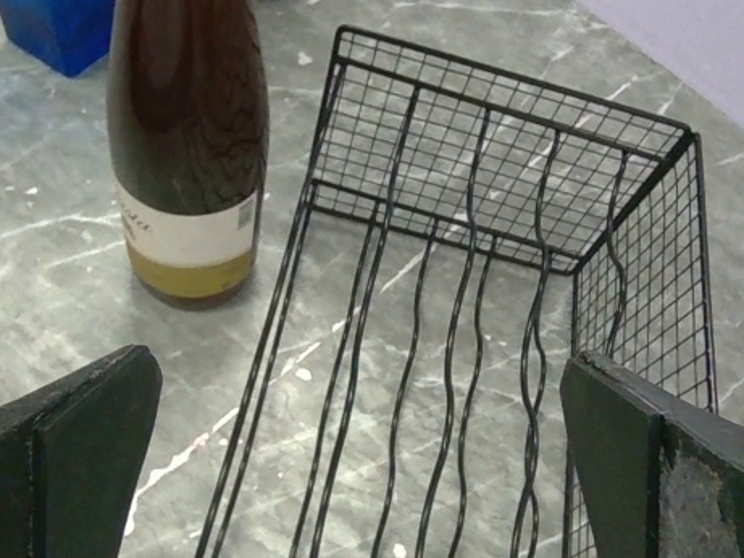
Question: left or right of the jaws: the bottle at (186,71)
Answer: left

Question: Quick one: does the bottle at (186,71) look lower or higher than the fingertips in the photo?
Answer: higher

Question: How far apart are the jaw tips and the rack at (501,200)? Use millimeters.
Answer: 382mm

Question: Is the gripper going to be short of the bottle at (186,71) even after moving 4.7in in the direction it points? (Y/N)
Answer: Y

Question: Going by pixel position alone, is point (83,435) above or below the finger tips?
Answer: below

